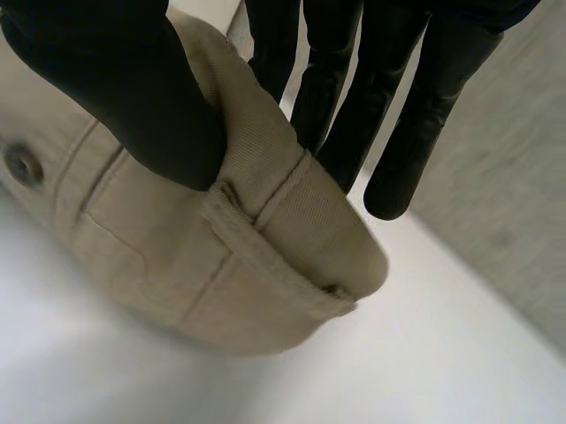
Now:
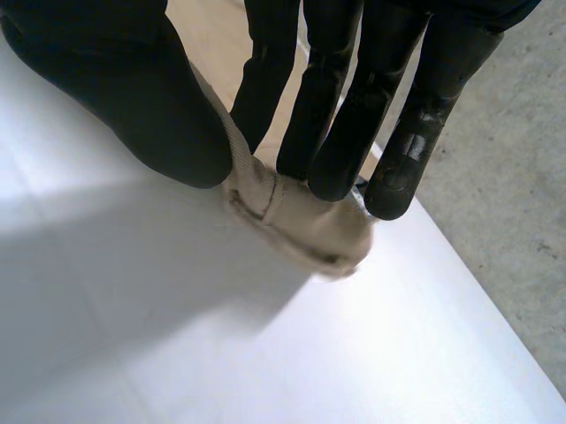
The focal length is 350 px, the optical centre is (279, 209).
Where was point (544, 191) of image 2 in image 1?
out of view
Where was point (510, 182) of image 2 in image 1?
out of view
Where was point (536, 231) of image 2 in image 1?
out of view
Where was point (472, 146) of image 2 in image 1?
[537, 229]
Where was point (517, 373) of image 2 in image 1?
out of view
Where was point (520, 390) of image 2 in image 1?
out of view
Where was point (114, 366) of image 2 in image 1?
out of view
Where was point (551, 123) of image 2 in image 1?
out of view
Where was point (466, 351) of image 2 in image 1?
out of view
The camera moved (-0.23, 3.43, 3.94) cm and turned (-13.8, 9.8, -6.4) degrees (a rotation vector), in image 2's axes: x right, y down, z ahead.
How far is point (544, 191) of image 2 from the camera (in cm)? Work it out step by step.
Same point in image 1: out of view, so can't triangulate
Depth by eye ~ 49.8 cm
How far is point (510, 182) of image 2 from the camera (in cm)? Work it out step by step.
Same point in image 1: out of view, so can't triangulate
Depth by eye ~ 51.7 cm
